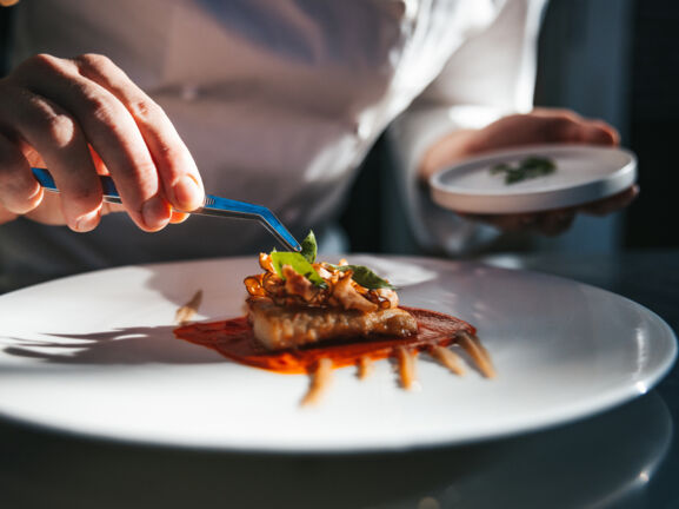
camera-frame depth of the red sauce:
0.377 m
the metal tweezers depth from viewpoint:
0.391 m
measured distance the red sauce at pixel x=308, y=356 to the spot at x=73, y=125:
0.151 m
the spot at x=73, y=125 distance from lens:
0.393 m
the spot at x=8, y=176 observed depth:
0.396 m
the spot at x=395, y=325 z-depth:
0.404 m
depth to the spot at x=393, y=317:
0.405 m
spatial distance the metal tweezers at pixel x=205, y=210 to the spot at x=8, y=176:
0.093 m
